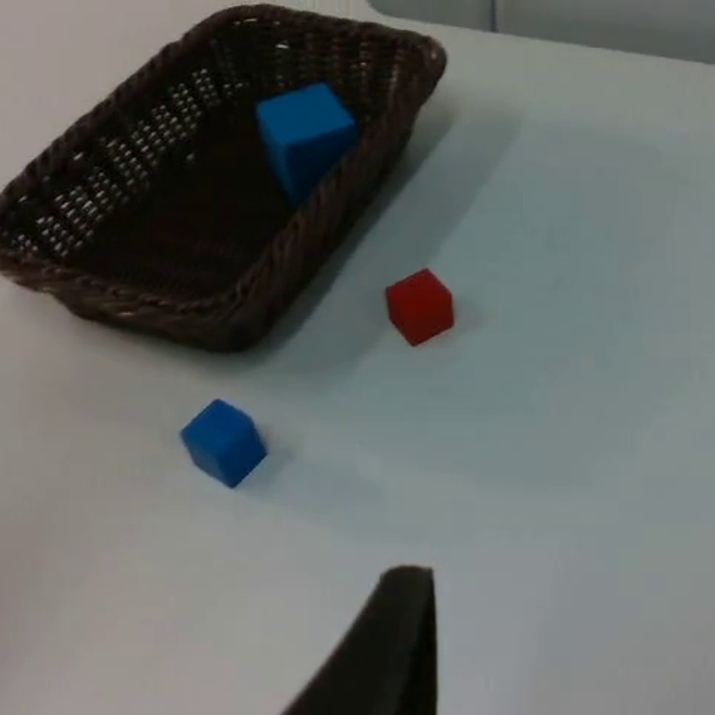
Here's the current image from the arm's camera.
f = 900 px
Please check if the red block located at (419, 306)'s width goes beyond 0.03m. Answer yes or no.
yes
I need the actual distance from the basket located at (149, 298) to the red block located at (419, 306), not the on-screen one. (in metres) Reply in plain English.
About 0.144m.
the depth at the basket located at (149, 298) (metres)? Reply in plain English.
I'd say 0.481m.
